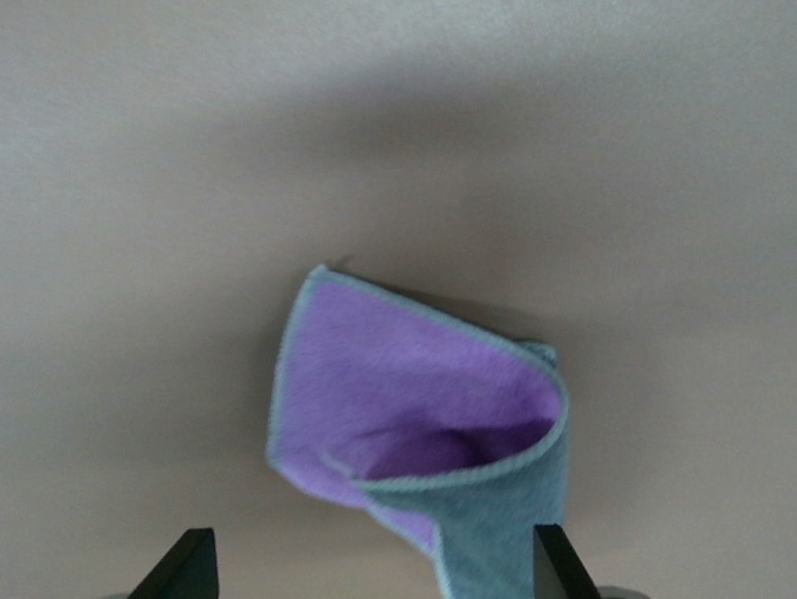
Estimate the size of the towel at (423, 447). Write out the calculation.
Physical span: about 14.2 cm
Opposite edges: (274, 395), (564, 497)
Apparent span = sqrt((564 - 274)^2 + (497 - 395)^2) = 307 px
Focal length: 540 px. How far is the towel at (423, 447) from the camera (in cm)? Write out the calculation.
Depth = focal length * physical span / apparent span = 540 * 14.2 / 307 = 25.0 cm
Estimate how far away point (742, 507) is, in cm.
28.1
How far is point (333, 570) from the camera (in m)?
0.32
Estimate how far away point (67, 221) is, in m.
0.23
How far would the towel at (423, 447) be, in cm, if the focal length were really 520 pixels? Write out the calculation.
Depth = focal length * physical span / apparent span = 520 * 14.2 / 307 = 24.1 cm
